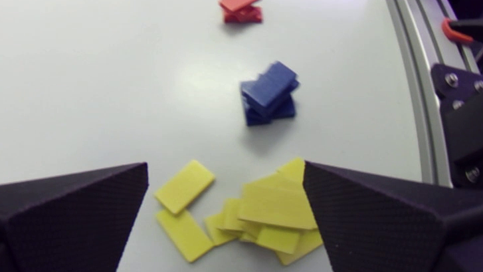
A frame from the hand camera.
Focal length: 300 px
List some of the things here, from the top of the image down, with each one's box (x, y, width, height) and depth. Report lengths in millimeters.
- blue domino block: [242, 62, 57, 56], 222 mm
- blue domino block: [241, 82, 55, 44], 243 mm
- yellow domino block: [278, 157, 27, 27], 214 mm
- yellow domino block: [155, 160, 60, 54], 210 mm
- yellow domino block: [243, 173, 51, 15], 184 mm
- yellow domino block: [238, 183, 80, 46], 165 mm
- yellow domino block: [222, 198, 22, 34], 182 mm
- yellow domino block: [156, 210, 57, 53], 189 mm
- yellow domino block: [204, 212, 35, 34], 193 mm
- yellow domino block: [255, 225, 46, 29], 157 mm
- yellow domino block: [276, 229, 47, 37], 183 mm

